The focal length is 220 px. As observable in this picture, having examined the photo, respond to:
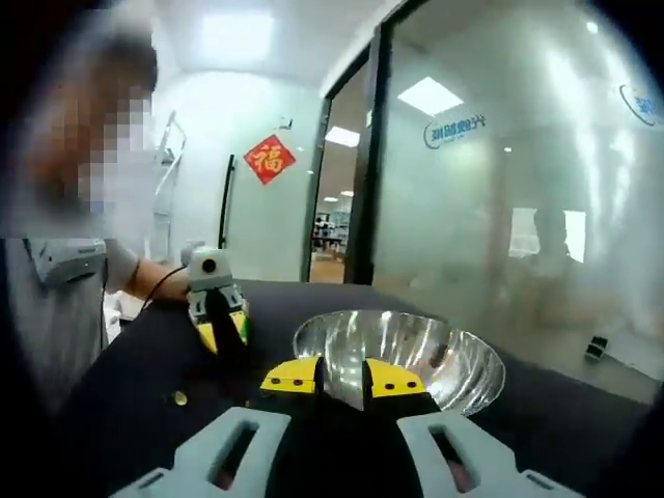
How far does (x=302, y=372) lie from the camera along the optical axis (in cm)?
8.7

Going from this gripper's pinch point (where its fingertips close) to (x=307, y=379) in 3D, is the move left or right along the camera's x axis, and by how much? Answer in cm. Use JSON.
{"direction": "left", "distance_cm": 2.6}

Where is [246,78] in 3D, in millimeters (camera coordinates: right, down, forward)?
(-963, -1772, 1515)

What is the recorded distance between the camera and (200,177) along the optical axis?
159.2 centimetres

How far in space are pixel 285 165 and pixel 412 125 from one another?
1342 millimetres

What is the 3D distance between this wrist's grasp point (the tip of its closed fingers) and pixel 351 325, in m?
0.128

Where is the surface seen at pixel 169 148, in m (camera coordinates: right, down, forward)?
(-1.465, -0.896, 1.268)

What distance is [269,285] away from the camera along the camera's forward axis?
25.93 inches

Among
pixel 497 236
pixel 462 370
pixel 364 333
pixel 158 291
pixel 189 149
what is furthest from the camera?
pixel 189 149

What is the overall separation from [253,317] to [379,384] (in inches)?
15.46

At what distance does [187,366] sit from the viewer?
0.676ft

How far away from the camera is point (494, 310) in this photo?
411mm

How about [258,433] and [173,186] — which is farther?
[173,186]

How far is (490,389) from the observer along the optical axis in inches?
4.86

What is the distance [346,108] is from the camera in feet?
4.925

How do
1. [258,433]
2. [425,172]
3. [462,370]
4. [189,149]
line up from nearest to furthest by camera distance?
[258,433] < [462,370] < [425,172] < [189,149]

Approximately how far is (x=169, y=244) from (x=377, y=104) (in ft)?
6.583

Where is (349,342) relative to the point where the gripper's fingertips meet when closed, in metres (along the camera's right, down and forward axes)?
(-0.003, 0.046, 0.110)

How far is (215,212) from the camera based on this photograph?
1659mm

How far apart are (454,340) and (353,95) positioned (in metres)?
1.792

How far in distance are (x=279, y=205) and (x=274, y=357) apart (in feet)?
5.428

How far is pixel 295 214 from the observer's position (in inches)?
71.66

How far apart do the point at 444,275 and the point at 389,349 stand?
0.405m

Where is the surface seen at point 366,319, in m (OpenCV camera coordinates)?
(0.031, 0.080, 0.262)

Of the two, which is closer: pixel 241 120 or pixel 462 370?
pixel 462 370

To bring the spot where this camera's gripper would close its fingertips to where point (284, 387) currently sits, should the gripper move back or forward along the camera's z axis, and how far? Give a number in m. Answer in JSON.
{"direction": "back", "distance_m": 0.054}
